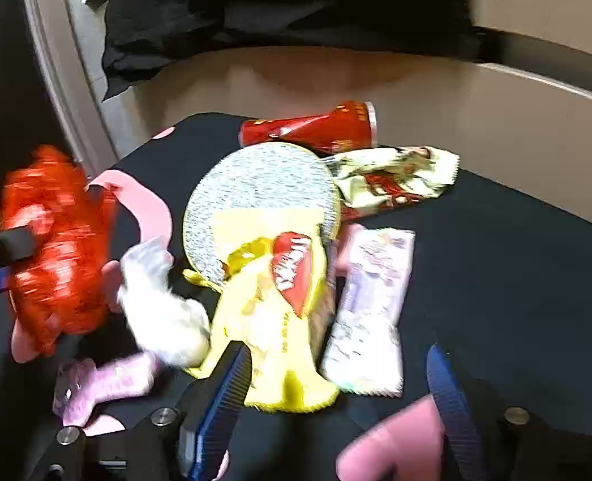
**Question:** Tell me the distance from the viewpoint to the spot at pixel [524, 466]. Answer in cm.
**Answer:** 4.8

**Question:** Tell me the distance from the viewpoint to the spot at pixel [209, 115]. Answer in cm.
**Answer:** 46.8

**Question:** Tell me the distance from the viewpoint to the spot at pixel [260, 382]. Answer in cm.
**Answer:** 14.1

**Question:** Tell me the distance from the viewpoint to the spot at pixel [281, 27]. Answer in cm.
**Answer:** 26.5

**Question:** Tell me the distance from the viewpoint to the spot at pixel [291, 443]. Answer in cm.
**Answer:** 14.3

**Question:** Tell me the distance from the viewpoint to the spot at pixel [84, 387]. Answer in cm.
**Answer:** 18.0

